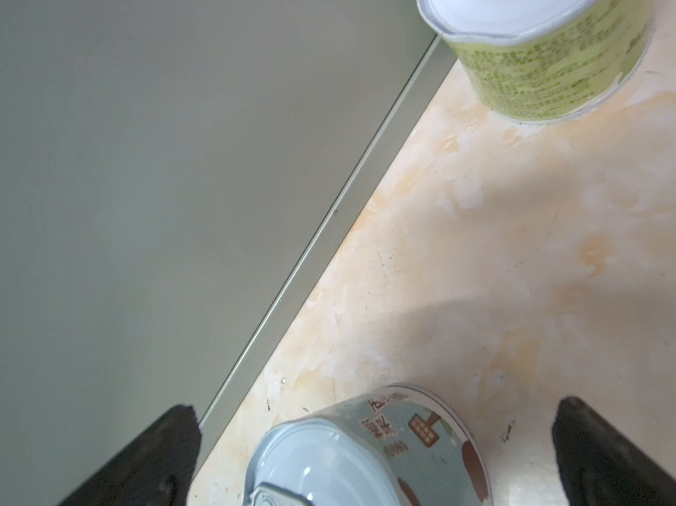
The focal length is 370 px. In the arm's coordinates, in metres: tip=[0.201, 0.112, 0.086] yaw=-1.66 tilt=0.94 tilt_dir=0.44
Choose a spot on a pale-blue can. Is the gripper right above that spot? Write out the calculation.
Pale-blue can: at (364, 478)
Where the gripper would land: (475, 383)
Offset right in the image ≈ -0.014 m
Offset up in the image ≈ -0.019 m
Image right, in the arm's axes = (cos(yaw), sin(yaw)) = (cos(-1.66), sin(-1.66)) = (-0.089, -0.996)
Image up, in the arm's axes = (-sin(yaw), cos(yaw)) = (0.996, -0.089)
Move = offset right * image right + offset up * image up = -0.014 * (-0.089, -0.996) + (-0.019) * (0.996, -0.089) = (-0.018, 0.016) m
New position = tip + move = (0.201, 0.112) + (-0.018, 0.016) = (0.183, 0.128) m
Length of the move = sqrt((-0.018)^2 + 0.016^2) = 0.024 m
Lined up (within 0.02 m)? 0.024 >= 0.02, so no
